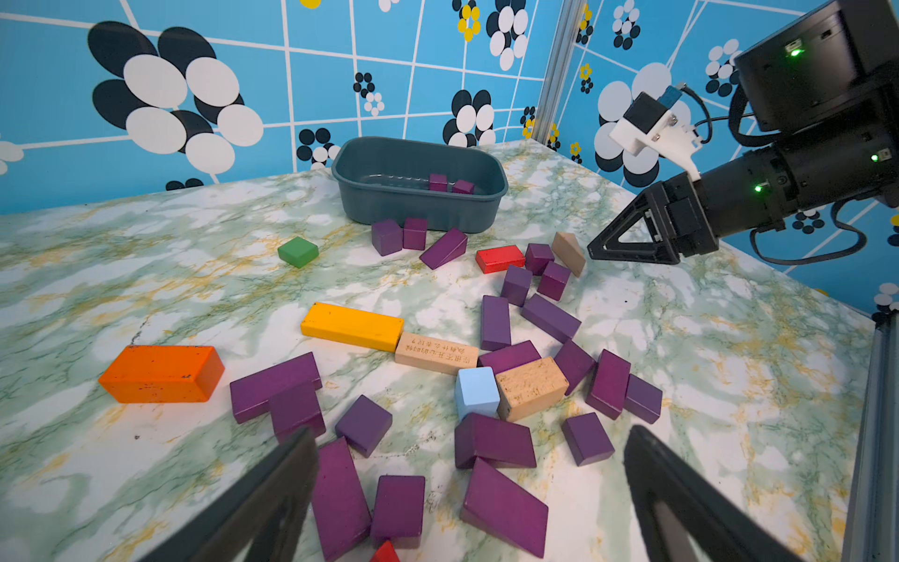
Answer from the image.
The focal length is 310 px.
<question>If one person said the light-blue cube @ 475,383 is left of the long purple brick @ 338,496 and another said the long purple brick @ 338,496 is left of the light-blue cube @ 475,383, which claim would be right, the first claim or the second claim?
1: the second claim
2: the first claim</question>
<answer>1</answer>
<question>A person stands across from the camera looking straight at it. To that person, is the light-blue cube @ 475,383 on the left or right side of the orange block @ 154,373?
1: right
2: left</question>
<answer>2</answer>
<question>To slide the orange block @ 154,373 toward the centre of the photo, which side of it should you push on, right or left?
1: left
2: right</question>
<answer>1</answer>
